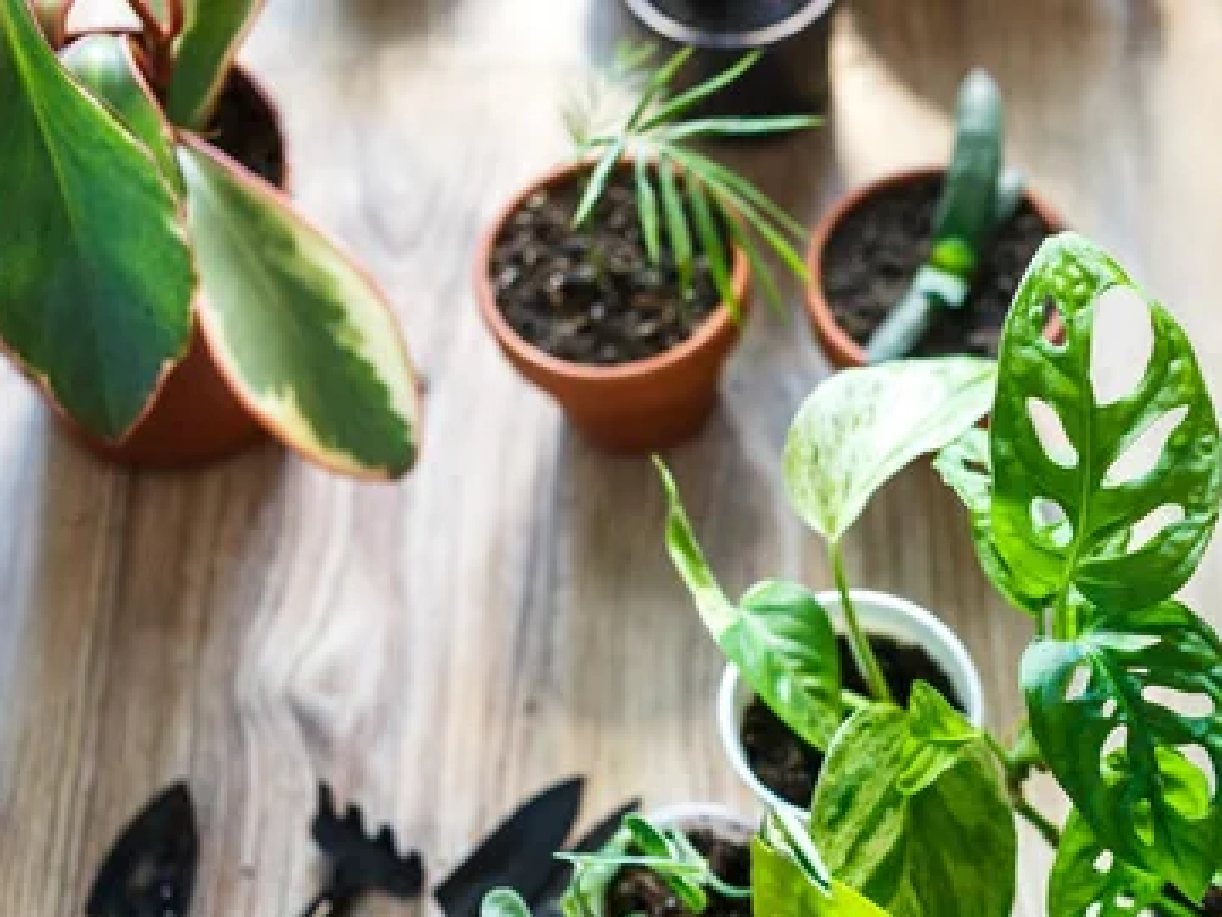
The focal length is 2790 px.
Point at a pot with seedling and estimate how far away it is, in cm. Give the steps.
Pixel: (636, 259)
Opposite edges: (582, 433), (687, 49)
Apparent size = √((687 - 582)² + (433 - 49)²) = 398 px
Actual size ≈ 12.9 cm
Depth = focal length × actual size / apparent size = 2790 × 12.9 / 398 = 90.4 cm
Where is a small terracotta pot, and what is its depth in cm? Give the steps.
Pixel: (619, 388)
Opposite edges: (476, 273), (707, 412)
Apparent size = √((707 - 476)² + (412 - 273)²) = 270 px
Actual size ≈ 8.6 cm
Depth = focal length × actual size / apparent size = 2790 × 8.6 / 270 = 88.9 cm
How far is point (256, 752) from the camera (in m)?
0.879
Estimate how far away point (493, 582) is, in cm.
90.8
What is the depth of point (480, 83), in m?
0.987
